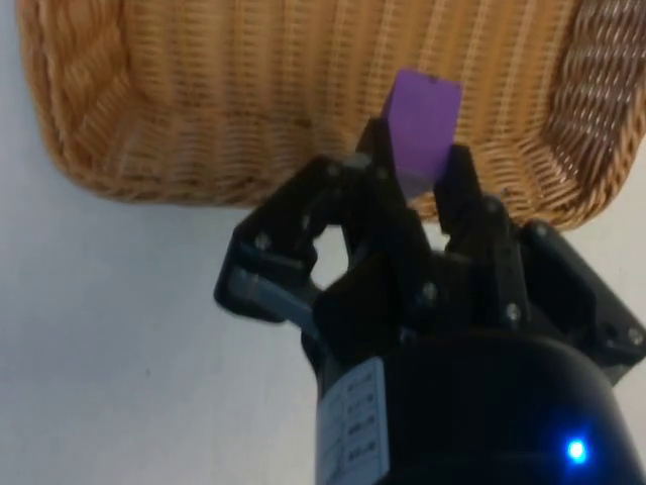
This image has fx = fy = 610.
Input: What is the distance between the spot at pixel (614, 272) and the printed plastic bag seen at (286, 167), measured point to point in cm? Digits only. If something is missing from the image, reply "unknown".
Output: unknown
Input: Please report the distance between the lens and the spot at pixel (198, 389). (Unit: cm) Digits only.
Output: 44.1
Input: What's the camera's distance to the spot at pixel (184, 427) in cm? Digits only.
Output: 45.9
